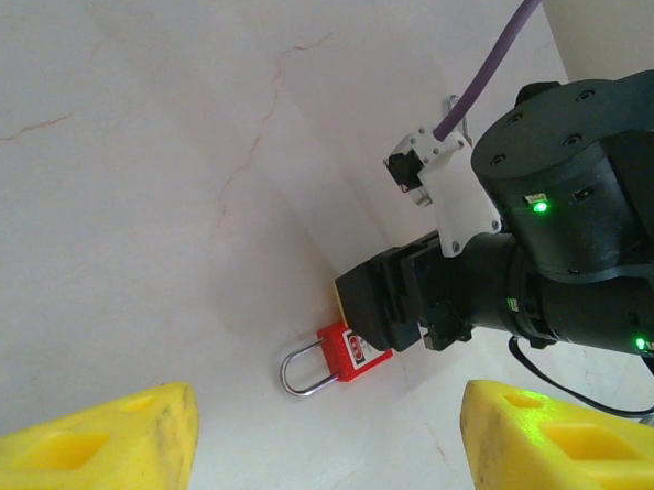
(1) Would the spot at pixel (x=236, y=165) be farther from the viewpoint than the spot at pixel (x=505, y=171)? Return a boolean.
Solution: true
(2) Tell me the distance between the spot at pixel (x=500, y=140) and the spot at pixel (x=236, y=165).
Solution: 18.8 cm
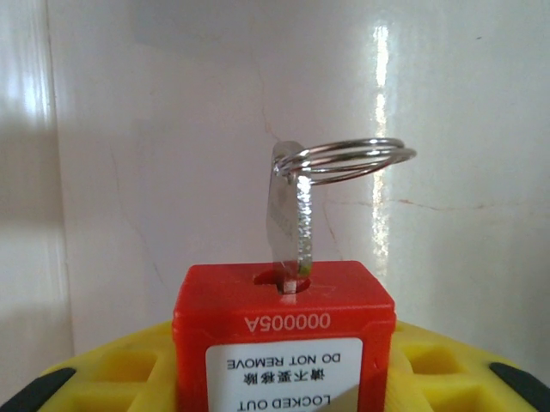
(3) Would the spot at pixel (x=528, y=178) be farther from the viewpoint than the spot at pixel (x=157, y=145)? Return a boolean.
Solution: false
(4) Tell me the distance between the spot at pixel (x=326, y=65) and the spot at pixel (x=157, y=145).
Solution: 15.7 cm
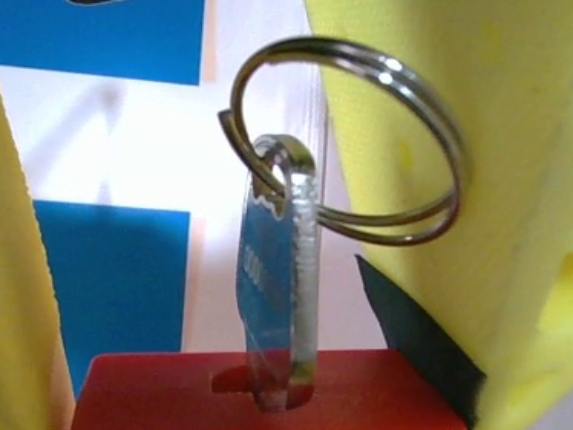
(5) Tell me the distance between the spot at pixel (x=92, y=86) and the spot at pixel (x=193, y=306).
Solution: 23.3 cm
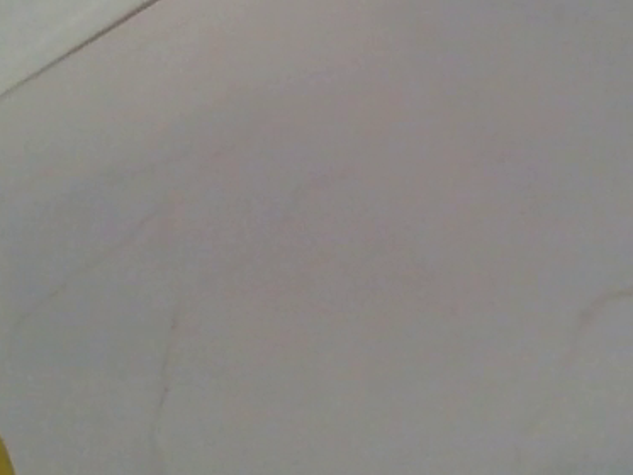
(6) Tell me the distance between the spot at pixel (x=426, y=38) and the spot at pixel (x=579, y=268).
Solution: 14.4 cm
